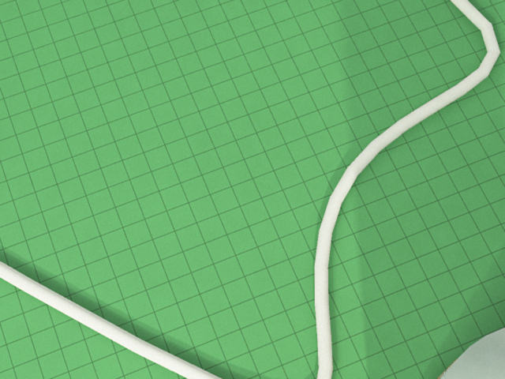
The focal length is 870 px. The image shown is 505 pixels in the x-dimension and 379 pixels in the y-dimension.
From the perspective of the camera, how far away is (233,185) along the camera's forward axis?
0.358 m

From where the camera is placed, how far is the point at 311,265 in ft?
1.129

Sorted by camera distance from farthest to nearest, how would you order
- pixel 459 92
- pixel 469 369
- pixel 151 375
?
pixel 459 92
pixel 151 375
pixel 469 369

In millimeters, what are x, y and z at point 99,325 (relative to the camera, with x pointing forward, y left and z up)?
(330, 58, -52)

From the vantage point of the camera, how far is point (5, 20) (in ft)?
1.279

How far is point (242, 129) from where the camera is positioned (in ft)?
1.207

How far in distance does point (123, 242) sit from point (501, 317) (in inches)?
5.96

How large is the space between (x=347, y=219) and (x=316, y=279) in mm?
30

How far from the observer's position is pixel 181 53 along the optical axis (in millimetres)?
383

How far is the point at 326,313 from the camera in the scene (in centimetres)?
33.1

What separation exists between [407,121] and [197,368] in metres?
0.134

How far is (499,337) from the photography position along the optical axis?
0.214 metres

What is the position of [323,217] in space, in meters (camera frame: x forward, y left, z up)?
(0.348, -0.029, -0.011)

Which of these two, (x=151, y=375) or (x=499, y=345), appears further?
(x=151, y=375)

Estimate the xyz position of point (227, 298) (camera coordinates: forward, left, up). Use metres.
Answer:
(0.339, 0.010, -0.043)

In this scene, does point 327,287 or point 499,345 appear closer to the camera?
point 499,345

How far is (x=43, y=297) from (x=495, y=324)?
174 mm

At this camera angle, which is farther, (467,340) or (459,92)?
(459,92)

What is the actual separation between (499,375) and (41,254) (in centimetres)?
20.6

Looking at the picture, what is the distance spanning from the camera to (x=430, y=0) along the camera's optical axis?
39.3 centimetres

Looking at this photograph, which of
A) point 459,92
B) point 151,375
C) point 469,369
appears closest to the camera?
point 469,369

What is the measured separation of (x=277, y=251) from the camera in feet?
1.137

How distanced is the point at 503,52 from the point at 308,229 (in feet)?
0.396
